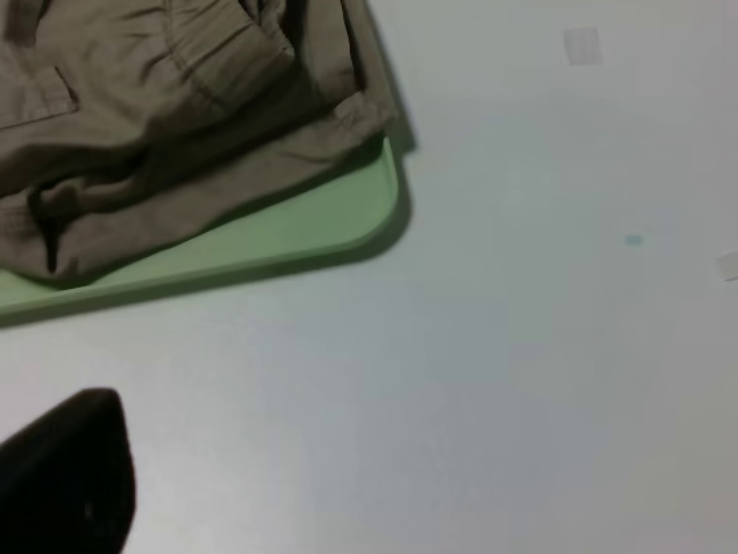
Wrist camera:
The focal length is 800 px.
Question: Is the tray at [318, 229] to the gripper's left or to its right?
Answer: left

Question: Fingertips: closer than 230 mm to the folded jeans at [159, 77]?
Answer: no

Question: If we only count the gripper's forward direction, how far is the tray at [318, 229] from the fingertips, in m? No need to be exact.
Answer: 0.28 m

